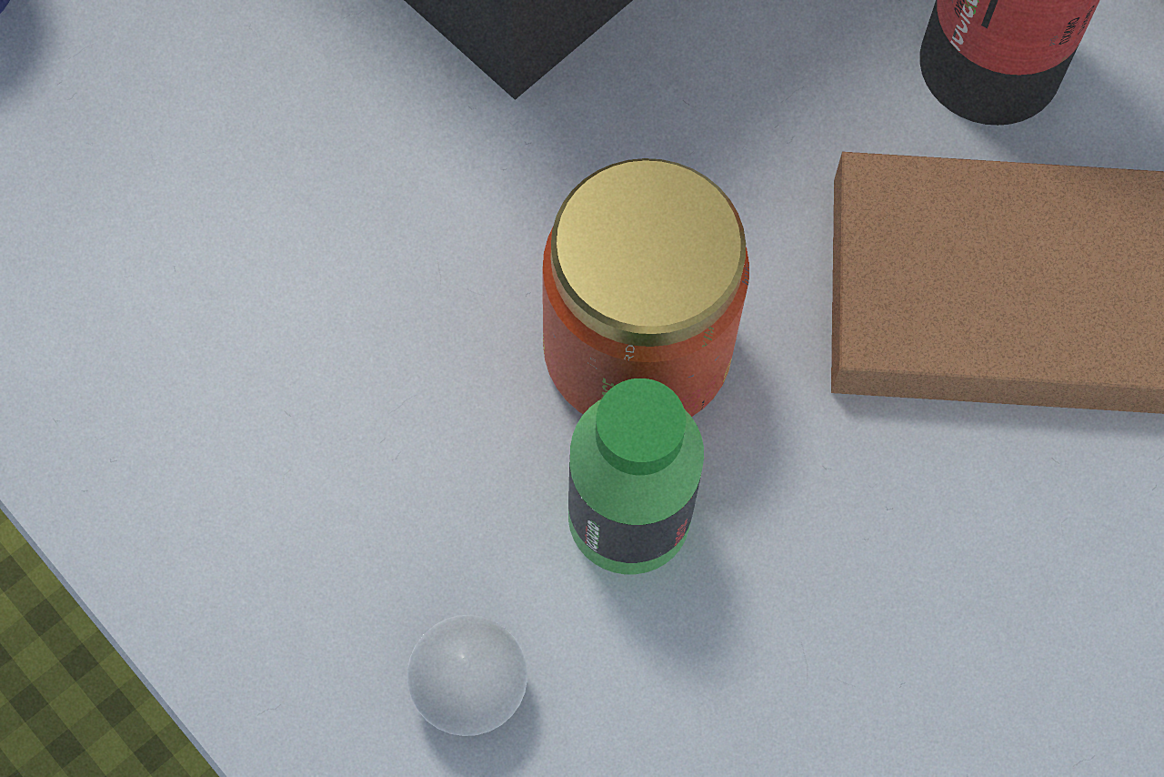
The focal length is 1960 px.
how far is it the point at (1135, 323) to the ball at (466, 675)
A rough figure will do. Write numbers in words.
twenty-nine centimetres
What distance separates the ball at (466, 675) from the camera? A rough figure will do. Write numbers in words.
sixty-eight centimetres
Would you say the bottle at (634, 477) is behind the point at (669, 150), depth-wise, from the camera's view?
no
what is distance of the jar at (643, 283) to the camera
A rough figure will do. Write numbers in words.
sixty-eight centimetres
Is the point at (755, 240) less than 41 centimetres from the camera?
no
Estimate the true distance between the jar at (643, 283) and the point at (1058, 406). A rough figure will do. Write numbers in words.
nineteen centimetres
Depth estimate for the point at (842, 435), please. A rough figure will do. Write numbers in words.
seventy-six centimetres
